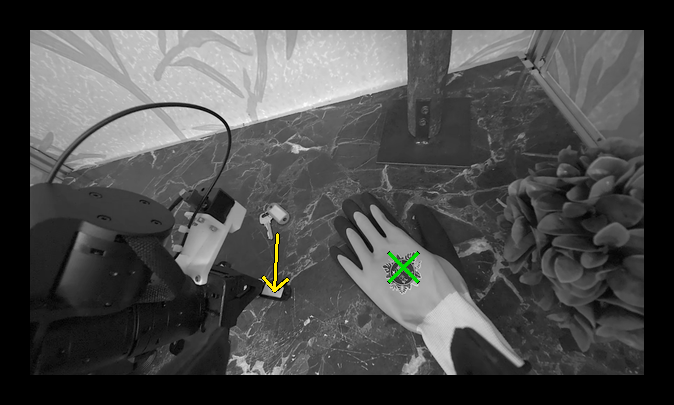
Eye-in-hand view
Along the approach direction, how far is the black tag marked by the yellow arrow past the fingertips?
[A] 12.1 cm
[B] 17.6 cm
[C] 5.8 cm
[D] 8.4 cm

B

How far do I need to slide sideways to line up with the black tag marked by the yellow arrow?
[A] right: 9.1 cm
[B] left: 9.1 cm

B

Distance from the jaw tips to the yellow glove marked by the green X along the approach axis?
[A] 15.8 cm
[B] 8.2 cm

A

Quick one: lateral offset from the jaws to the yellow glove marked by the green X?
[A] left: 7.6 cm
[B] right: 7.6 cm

B

